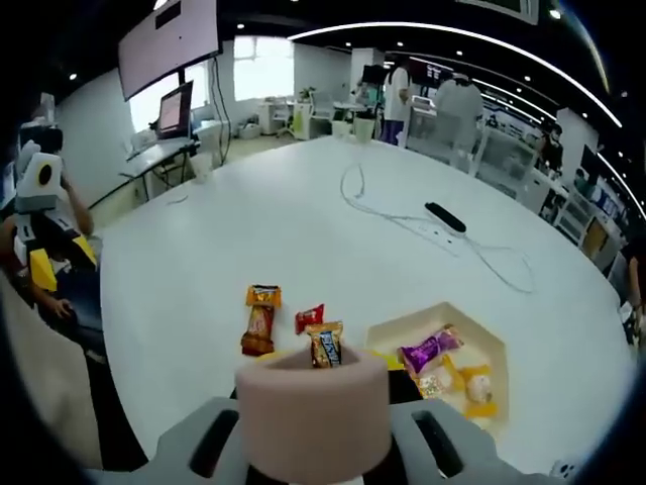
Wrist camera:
1. How far from the round white table at <202, 254> is the orange snack pack at <260, 323>?
7.9 inches
2. How far from the red candy at <309, 317> is the container at <405, 327>?
4.5 inches
3. How far from the spot at <315, 280> is the black remote at <443, 218>?
12.8 inches
4. How far from the spot at <427, 148> is the spot at <425, 207>?
50.6 inches
